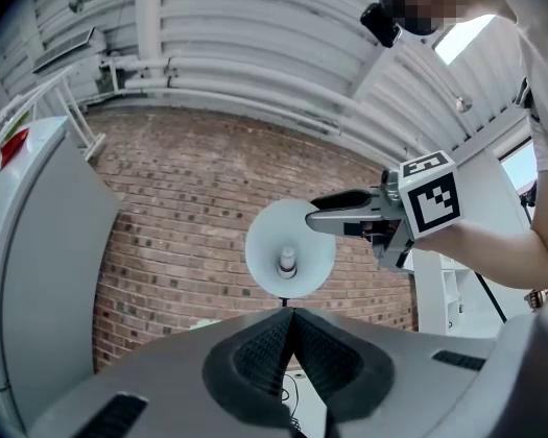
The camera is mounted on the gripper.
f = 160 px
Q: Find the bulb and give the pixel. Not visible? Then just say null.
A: (286, 262)
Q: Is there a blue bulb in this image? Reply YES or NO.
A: NO.
